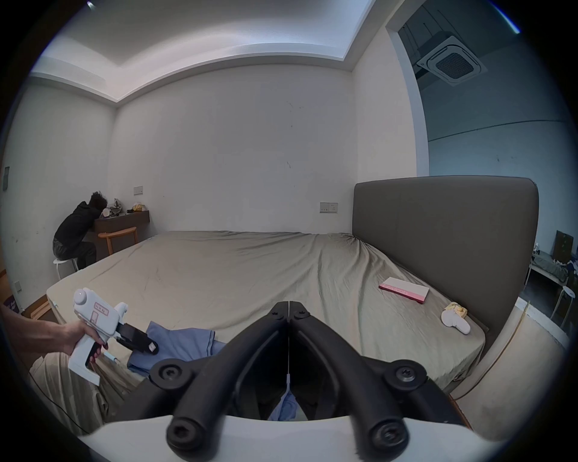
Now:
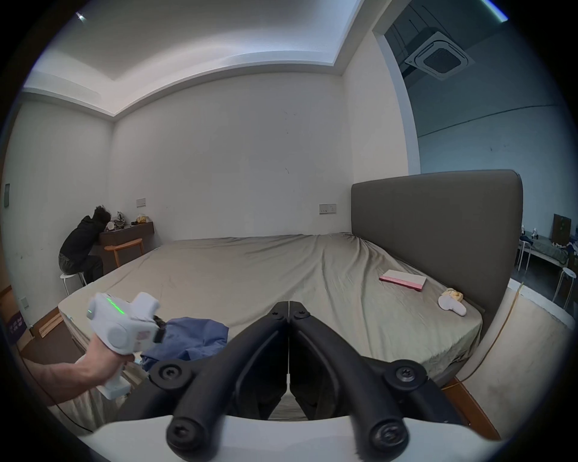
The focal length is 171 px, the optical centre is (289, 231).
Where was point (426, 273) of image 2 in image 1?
[429, 284]
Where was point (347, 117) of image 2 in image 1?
[355, 115]
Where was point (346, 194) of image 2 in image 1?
[349, 193]
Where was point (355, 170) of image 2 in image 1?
[360, 170]
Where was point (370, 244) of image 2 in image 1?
[370, 248]
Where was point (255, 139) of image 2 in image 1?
[258, 131]
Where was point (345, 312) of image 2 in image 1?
[339, 323]
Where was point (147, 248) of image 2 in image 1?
[141, 237]
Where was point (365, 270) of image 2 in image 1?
[363, 275]
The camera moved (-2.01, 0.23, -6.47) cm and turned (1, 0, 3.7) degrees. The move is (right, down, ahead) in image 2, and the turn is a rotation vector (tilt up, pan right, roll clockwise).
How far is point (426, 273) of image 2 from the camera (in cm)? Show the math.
Same point in image 1: (429, 284)
Lens distortion: too large to triangulate
Depth ~ 65.9 cm
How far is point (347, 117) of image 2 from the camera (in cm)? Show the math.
Same point in image 1: (355, 115)
Lens distortion: too large to triangulate
Depth ~ 150.3 cm
